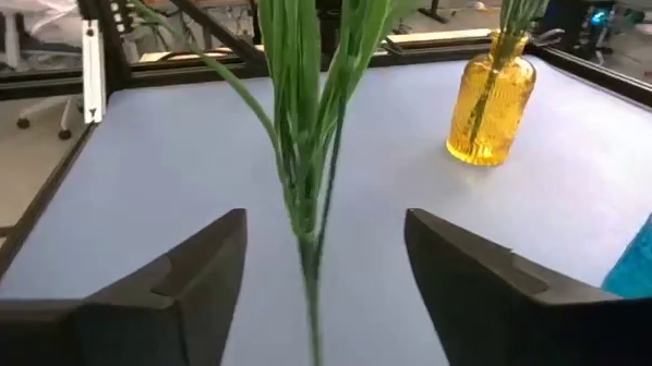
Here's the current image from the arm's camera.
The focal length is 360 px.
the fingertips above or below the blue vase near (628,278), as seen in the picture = Above
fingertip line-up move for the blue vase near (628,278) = Right 16.7 cm, then down 6.8 cm
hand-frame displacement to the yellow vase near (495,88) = Right 17.2 cm, then up 0.9 cm, then forward 24.6 cm
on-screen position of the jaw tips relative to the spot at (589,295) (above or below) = Above
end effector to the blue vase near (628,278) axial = 6.4 cm
